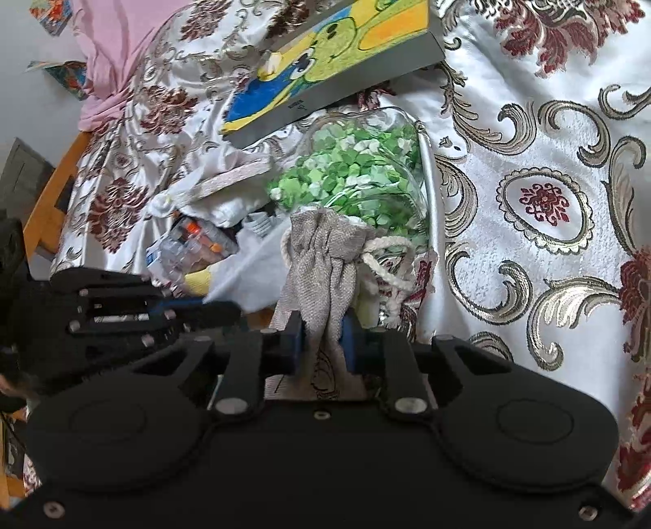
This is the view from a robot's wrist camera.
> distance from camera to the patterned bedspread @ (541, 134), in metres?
0.183 metres
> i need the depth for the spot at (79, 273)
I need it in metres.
0.154 metres
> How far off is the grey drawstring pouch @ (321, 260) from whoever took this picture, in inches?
5.6 inches
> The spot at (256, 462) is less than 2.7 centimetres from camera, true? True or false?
False
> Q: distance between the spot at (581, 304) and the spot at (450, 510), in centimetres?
15.2 centimetres
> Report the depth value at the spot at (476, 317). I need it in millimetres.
153 millimetres
